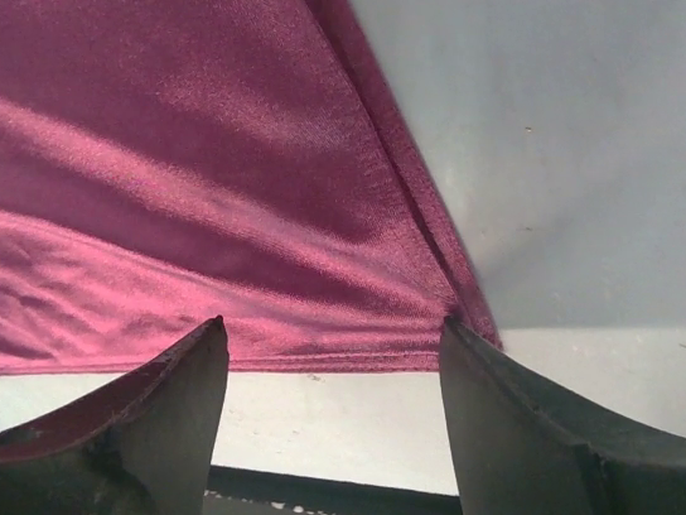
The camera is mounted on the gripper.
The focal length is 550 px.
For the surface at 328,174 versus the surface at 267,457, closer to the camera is the surface at 328,174.
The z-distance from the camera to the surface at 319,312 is 16.7 centimetres.
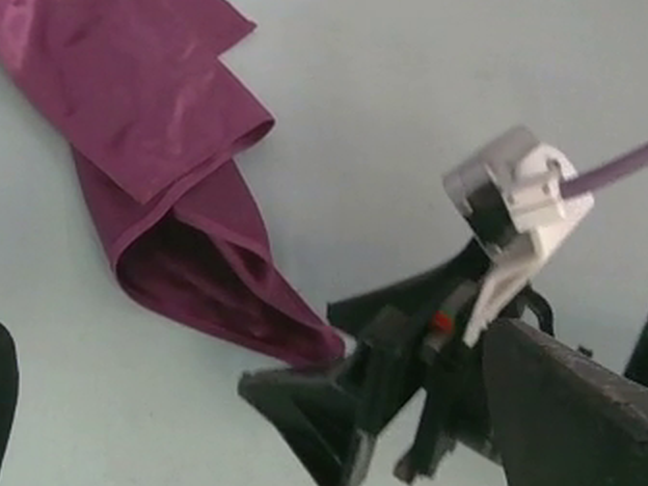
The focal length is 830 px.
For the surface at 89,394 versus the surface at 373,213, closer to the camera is the surface at 89,394.
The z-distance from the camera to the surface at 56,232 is 47.7 centimetres.
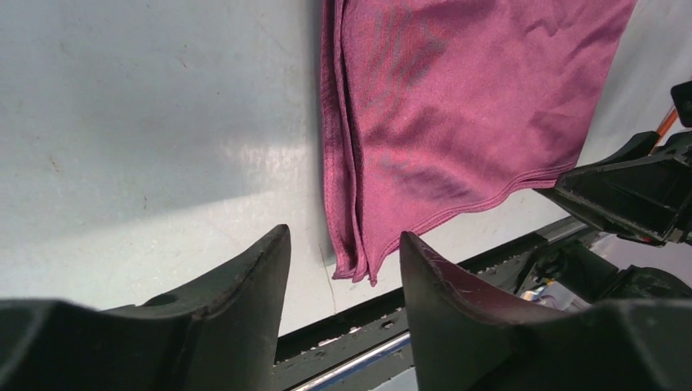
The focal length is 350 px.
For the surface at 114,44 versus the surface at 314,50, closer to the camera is the surface at 114,44.
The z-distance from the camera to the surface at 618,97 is 34.1 centimetres.
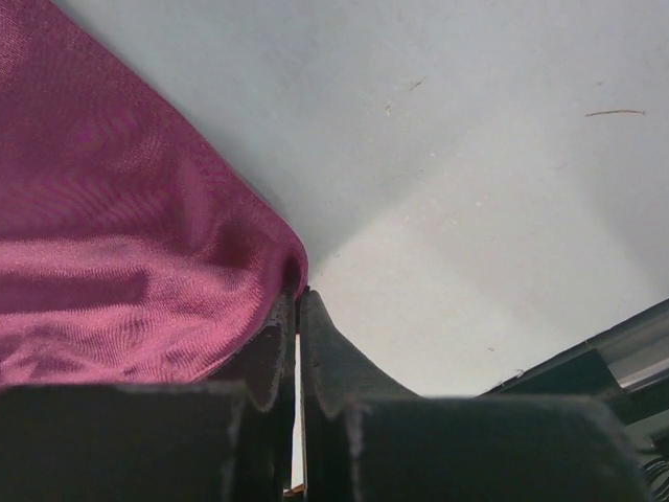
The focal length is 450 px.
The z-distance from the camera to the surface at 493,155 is 13.5 centimetres.
